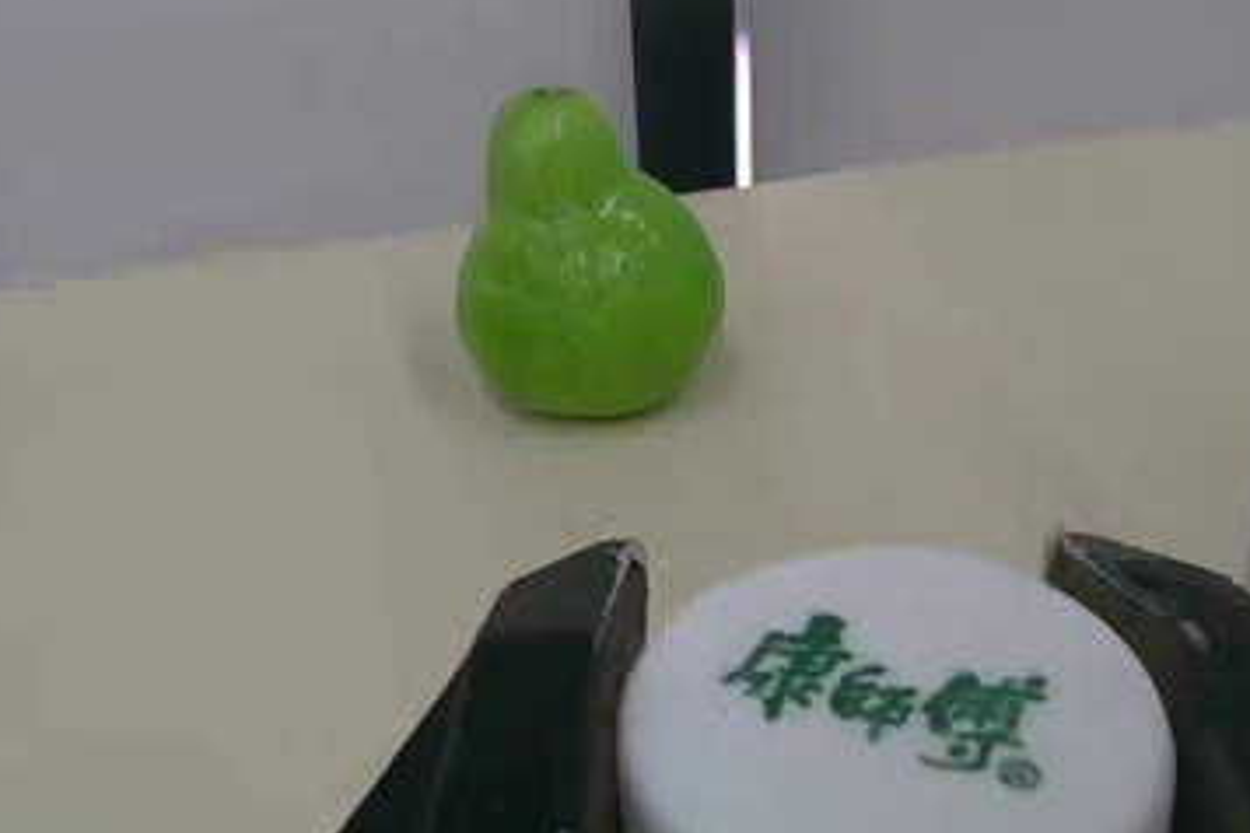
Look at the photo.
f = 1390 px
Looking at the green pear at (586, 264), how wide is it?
6.8 cm

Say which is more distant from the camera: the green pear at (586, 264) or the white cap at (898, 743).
The green pear

